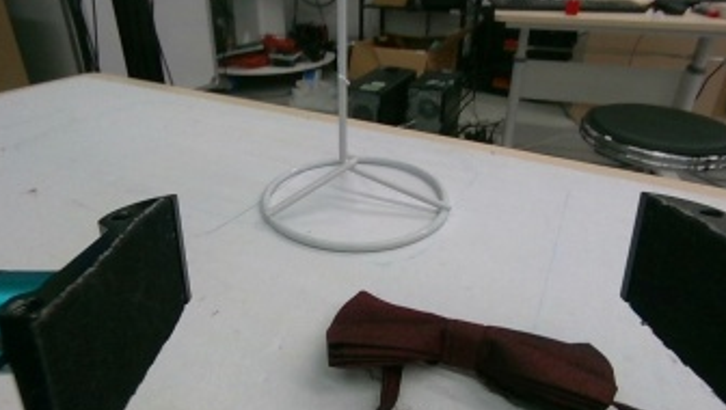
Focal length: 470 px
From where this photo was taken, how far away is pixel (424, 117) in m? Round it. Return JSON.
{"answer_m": 1.7}
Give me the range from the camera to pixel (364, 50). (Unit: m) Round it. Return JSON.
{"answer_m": 2.4}
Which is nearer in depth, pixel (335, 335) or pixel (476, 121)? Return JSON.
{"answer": "pixel (335, 335)"}
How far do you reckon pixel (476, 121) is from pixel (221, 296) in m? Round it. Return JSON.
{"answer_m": 2.1}
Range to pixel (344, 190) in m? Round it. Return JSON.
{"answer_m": 0.4}
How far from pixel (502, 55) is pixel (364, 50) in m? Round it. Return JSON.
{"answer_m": 0.7}
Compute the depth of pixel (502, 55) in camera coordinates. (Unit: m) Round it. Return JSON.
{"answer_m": 2.5}
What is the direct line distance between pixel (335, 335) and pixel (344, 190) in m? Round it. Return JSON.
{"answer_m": 0.2}
